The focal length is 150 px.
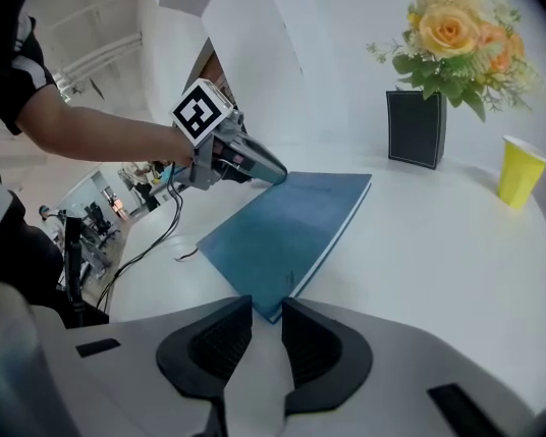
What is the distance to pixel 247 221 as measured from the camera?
0.619 feet

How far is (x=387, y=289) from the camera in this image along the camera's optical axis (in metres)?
0.09

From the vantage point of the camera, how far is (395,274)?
0.313 feet

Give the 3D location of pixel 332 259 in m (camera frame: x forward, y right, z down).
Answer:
(0.128, 0.053, 0.036)

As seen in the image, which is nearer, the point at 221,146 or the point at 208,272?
the point at 208,272

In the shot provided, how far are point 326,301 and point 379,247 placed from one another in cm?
6.8

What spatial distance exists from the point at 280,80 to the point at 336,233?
0.50 meters

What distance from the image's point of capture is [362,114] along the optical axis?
0.953ft

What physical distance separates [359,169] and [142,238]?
488 mm

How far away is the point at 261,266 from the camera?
5.35 inches

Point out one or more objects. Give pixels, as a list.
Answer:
- yellow paper cup [519, 171]

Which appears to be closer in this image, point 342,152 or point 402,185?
point 402,185

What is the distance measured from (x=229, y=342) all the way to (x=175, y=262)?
0.525 ft

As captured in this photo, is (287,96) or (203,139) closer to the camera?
(203,139)

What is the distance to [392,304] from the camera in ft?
0.27

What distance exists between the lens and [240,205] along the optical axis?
25.6 cm

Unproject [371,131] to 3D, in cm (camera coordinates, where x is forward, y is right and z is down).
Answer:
(29.9, 23.0, -20.3)

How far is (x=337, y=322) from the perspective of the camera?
66mm
